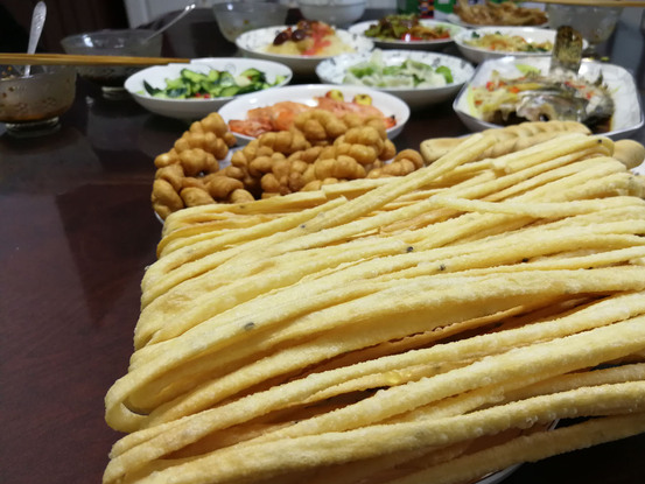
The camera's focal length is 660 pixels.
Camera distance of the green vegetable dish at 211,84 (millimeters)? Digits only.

871

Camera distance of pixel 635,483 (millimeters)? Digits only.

412

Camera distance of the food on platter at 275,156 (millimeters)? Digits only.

619

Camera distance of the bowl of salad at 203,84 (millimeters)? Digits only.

863

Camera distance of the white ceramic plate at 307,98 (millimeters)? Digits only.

831

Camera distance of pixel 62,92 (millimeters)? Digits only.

800

